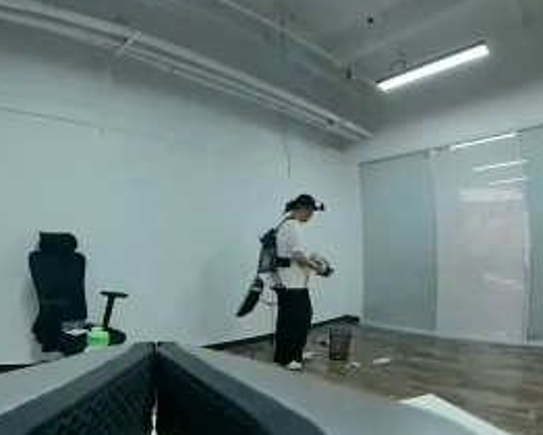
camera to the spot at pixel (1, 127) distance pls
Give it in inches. 66.3 inches.
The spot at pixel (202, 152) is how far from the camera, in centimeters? 308.0 centimeters.
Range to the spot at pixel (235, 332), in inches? 129.6 inches.
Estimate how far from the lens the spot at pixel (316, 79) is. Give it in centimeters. 424.4 centimeters.
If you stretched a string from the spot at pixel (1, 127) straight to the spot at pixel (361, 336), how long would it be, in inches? 177.6 inches.
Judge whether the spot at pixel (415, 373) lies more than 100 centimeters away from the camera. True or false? True.
